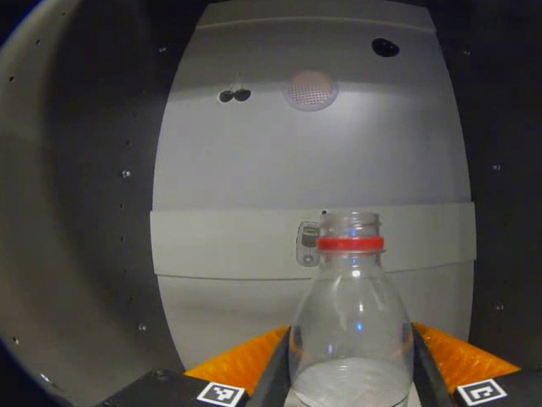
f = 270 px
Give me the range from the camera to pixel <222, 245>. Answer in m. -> ~0.267 m
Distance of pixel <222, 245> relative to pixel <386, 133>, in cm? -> ~21.8 cm
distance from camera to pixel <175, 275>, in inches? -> ~10.7 in
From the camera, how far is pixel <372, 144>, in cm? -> ~25.6 cm
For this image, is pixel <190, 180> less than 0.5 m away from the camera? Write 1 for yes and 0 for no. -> 1
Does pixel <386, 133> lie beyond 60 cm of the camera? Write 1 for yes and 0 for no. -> 0
